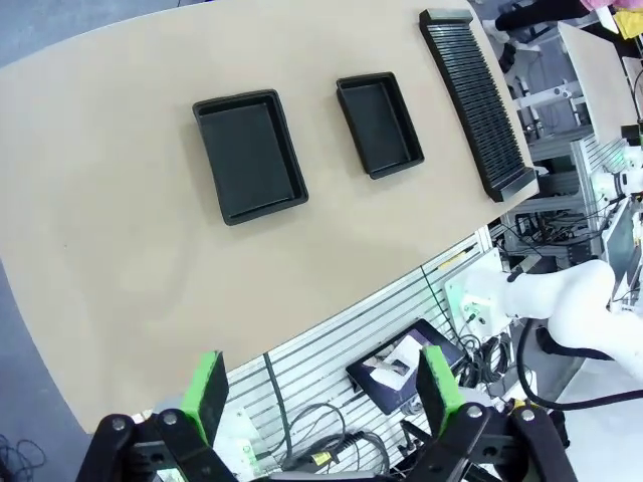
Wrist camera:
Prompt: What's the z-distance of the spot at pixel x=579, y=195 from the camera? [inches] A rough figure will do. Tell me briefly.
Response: About 59 inches.

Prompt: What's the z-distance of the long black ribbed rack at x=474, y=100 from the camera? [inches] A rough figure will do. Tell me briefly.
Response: About 30 inches.

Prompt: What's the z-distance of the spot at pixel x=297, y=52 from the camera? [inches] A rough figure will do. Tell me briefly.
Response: About 23 inches.

